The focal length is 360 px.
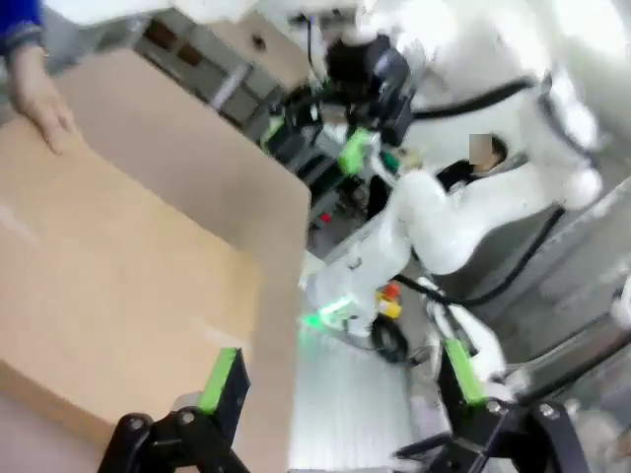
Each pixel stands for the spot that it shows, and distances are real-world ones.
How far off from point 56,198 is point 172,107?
466 millimetres

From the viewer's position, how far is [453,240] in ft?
2.045

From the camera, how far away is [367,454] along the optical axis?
0.644m

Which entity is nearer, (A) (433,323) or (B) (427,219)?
(B) (427,219)

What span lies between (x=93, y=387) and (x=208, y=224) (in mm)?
374

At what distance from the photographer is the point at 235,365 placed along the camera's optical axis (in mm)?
124

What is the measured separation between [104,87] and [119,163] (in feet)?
0.664

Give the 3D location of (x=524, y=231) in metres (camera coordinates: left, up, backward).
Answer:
(-1.805, 0.093, -2.738)

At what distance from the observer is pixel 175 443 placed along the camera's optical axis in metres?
0.089

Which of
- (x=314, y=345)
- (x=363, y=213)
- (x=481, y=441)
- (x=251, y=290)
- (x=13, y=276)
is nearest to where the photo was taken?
(x=481, y=441)

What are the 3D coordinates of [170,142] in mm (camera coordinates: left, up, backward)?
(270, 185, -611)

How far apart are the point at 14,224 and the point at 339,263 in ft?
2.171

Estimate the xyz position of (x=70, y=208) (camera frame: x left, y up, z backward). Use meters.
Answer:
(0.233, 0.032, -0.284)

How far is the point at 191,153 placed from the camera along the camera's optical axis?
63.7cm

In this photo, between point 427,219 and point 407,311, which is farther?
point 407,311

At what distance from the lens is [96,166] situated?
332mm

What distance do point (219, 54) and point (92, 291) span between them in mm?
2640

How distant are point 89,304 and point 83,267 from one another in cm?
3.6

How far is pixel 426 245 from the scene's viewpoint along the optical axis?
65.7 centimetres

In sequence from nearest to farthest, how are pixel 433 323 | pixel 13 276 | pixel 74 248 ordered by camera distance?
pixel 13 276, pixel 74 248, pixel 433 323

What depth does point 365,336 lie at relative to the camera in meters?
0.889

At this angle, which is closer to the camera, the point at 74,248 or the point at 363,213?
the point at 74,248

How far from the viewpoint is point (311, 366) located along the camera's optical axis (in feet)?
2.316
